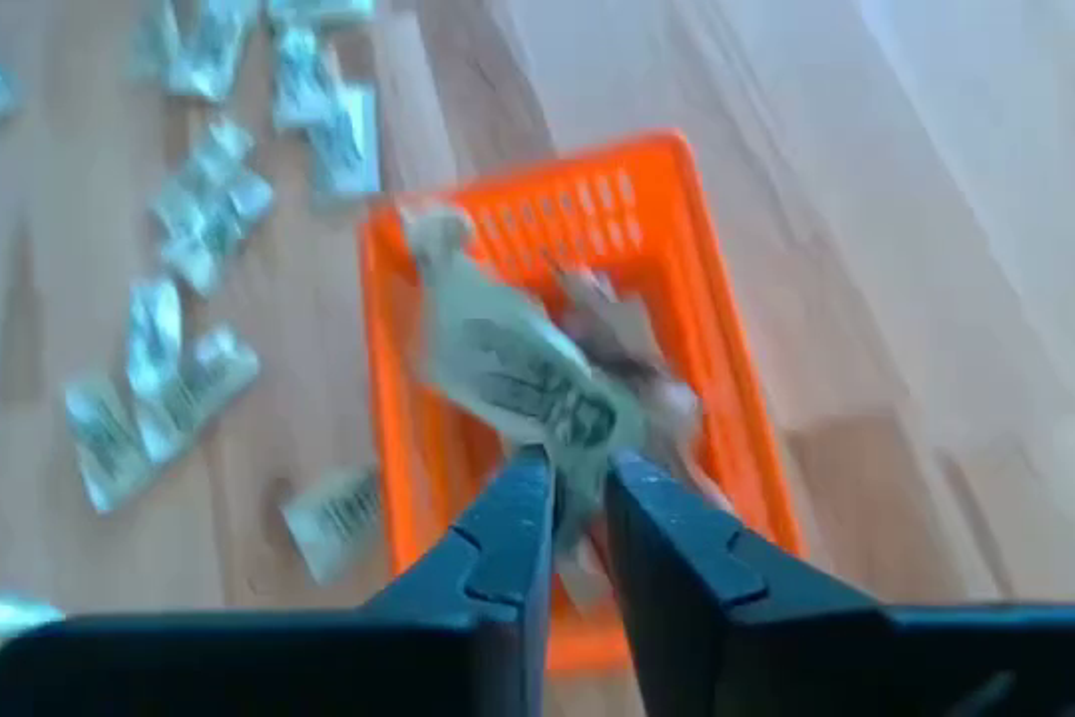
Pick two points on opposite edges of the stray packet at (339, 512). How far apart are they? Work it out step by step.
Real size ≈ 3.3 cm
Edges: (323, 479), (359, 552)
Apparent size = √((359 - 323)² + (552 - 479)²) = 81 px
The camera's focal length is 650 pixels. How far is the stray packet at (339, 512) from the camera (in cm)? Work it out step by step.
Distance = focal length · real size / apparent size = 650 · 3.3 / 81 = 26.5 cm
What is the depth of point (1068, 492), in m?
0.204
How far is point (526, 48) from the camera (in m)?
0.298
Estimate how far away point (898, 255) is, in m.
0.235
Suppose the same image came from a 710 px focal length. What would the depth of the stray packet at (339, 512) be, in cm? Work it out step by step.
Distance = focal length · real size / apparent size = 710 · 3.3 / 81 = 28.9 cm
